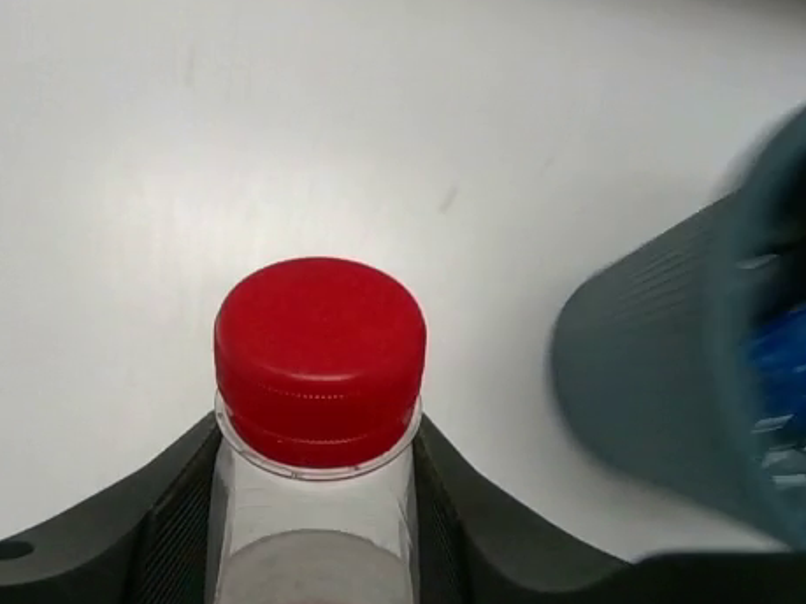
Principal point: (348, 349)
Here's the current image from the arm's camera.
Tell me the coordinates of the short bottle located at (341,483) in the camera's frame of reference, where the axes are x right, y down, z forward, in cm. (-0.1, 2.3, 11.8)
